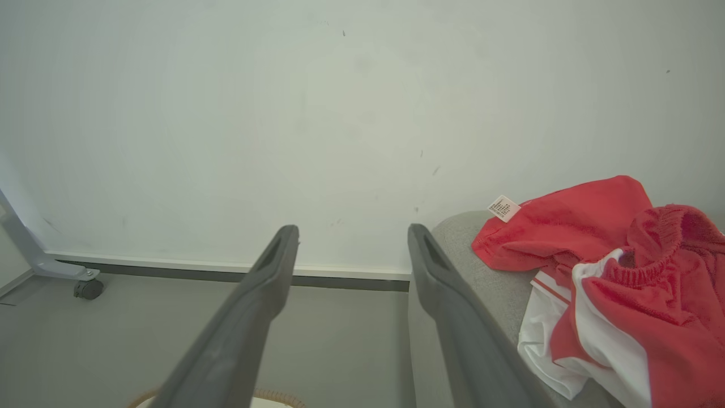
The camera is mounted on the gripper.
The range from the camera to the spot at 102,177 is 64.5 cm.
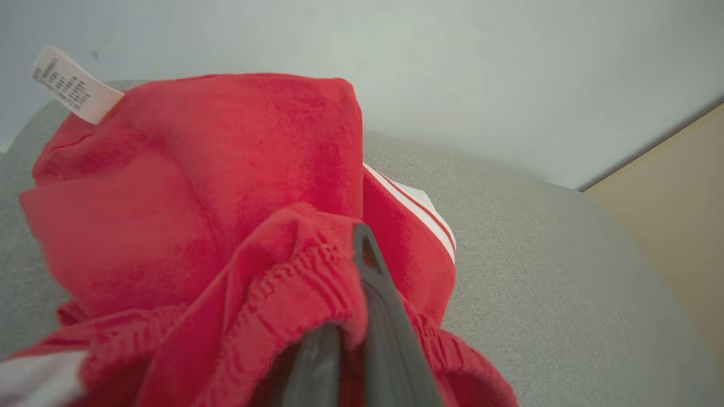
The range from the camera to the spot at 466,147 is 52.0 cm.
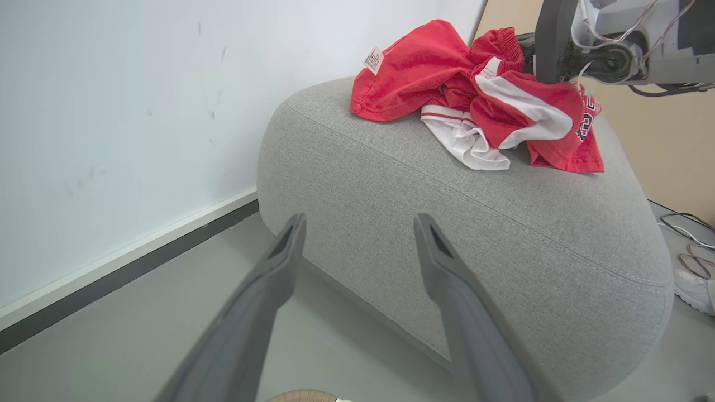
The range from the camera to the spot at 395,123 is 34.2 cm.
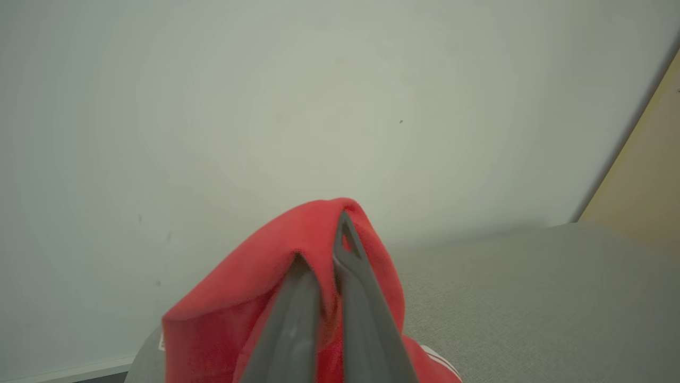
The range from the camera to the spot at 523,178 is 57.3 cm.
